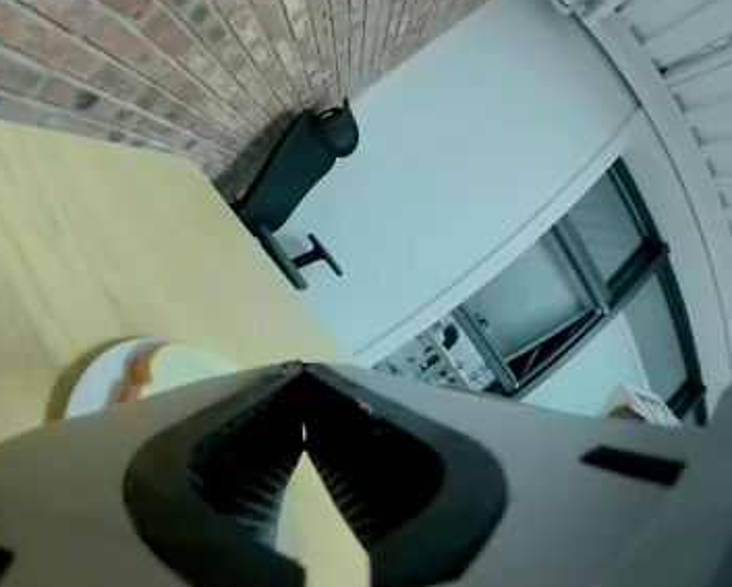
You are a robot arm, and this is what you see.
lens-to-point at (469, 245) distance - 161.7 cm
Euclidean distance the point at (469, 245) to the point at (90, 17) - 167.8 cm
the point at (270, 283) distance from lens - 45.2 cm
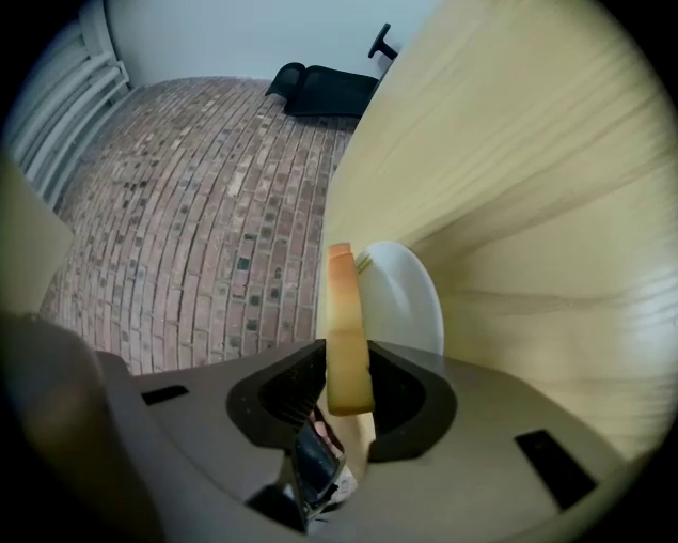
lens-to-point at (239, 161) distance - 56.0 cm
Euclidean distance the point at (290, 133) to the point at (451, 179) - 93.6 cm
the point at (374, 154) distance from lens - 19.5 cm
